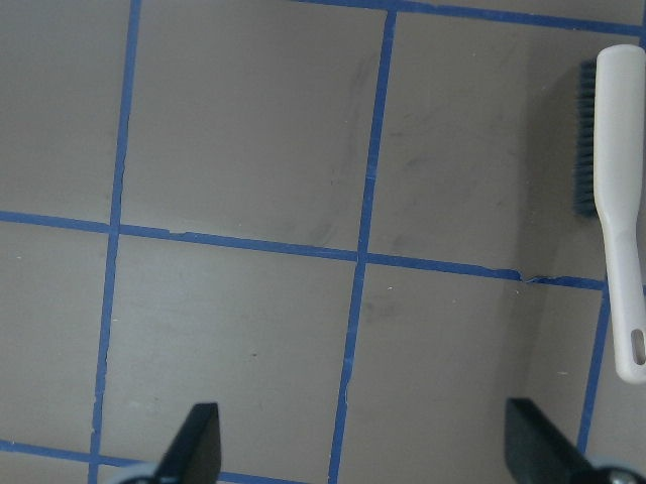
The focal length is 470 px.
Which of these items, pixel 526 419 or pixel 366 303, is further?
pixel 366 303

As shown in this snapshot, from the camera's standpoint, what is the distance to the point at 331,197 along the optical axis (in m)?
0.45

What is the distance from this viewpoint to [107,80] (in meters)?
0.45

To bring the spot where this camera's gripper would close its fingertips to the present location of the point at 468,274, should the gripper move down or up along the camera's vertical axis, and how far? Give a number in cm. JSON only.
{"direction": "up", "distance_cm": 2.5}

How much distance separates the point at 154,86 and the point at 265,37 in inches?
4.60

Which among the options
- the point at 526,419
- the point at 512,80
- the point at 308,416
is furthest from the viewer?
the point at 308,416

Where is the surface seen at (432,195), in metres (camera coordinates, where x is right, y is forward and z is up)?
(0.100, 0.449, 0.042)

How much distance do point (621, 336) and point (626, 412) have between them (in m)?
0.14

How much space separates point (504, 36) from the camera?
43.5 centimetres

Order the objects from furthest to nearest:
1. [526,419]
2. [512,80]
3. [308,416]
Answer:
[308,416] > [512,80] > [526,419]

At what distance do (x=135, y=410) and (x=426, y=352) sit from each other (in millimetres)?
300

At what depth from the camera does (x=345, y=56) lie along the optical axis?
442 millimetres

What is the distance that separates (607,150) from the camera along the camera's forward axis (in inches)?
15.28

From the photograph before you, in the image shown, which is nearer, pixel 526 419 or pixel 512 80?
pixel 526 419

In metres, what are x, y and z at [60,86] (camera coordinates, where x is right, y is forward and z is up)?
(-0.262, 0.453, 0.149)

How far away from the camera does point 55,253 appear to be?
0.47 meters

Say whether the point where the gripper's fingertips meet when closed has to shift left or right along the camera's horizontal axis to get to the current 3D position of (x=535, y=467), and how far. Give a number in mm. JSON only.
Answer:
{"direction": "right", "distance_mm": 44}

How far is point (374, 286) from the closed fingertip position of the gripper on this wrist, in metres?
0.30

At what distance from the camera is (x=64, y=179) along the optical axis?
46.0cm

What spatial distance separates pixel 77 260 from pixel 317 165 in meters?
0.26

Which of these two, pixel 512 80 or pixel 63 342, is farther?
pixel 63 342

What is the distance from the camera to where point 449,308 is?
45.6 cm

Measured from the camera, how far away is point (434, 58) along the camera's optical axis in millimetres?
439

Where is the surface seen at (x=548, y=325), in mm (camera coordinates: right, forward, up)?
(214, 454, -84)

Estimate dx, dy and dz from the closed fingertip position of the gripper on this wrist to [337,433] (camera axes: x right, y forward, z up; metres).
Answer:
(-0.002, 0.309, -0.135)

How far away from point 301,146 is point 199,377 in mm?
252

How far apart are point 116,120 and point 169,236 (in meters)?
0.12
